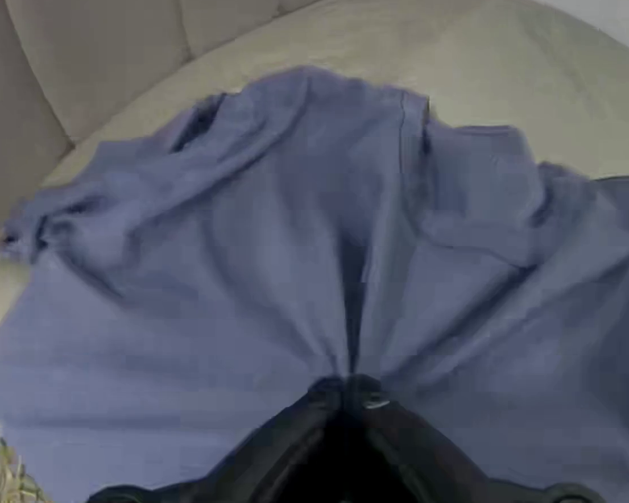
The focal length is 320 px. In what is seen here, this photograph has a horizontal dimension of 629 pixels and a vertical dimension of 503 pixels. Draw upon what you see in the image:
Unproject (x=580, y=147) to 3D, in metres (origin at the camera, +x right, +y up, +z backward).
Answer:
(0.223, 0.089, -0.201)

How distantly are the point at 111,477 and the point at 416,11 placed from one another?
0.524 m

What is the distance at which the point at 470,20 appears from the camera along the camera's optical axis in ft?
1.058

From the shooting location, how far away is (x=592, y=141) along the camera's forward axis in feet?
0.677

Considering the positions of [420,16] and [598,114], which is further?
[420,16]

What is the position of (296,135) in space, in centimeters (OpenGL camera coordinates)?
(-1.2, 7.5, -20.1)

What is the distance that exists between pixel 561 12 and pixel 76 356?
0.960 meters

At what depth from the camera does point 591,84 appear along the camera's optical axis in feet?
0.869

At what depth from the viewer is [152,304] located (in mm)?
165

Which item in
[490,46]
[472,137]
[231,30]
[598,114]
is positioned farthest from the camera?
[231,30]

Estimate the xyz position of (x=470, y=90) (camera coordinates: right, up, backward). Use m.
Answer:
(0.129, 0.137, -0.230)

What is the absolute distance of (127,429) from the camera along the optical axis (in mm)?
136

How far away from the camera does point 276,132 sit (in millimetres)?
200

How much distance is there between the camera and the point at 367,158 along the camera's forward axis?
186 mm

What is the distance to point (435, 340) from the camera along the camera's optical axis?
13.9 centimetres

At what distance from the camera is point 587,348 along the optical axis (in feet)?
0.434

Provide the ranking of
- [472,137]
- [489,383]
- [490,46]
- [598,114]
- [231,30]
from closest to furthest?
[489,383], [472,137], [598,114], [490,46], [231,30]

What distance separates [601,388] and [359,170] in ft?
0.631

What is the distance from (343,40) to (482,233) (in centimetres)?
23.4

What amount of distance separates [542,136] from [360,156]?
0.521 ft

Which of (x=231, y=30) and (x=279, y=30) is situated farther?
(x=231, y=30)

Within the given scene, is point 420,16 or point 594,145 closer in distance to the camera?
point 594,145

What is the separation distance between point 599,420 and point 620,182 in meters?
0.194
